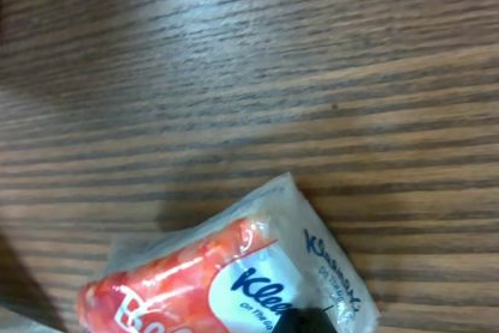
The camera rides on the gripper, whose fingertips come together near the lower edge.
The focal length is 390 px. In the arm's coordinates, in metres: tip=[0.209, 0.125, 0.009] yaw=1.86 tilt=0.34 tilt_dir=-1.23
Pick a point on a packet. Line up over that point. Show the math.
Packet: pixel (180, 312)
Where the gripper would land: (331, 269)
Error right in the picture ≈ -0.029 m
Error up in the picture ≈ 0.003 m
Picture right, in the arm's axes = (cos(yaw), sin(yaw)) = (cos(1.86), sin(1.86)) = (-0.285, 0.958)
Picture up, in the arm's axes = (-sin(yaw), cos(yaw)) = (-0.958, -0.285)
Move = error right × picture right + error up × picture up = -0.029 × (-0.285, 0.958) + 0.003 × (-0.958, -0.285) = (0.005, -0.029) m
Target = tip + move = (0.209, 0.125) + (0.005, -0.029) = (0.214, 0.096) m
Length of the move = √(0.005² + (-0.029)²) = 0.029 m
Lined up before moving (within 0.02 m)? 0.029 ≥ 0.02, so no
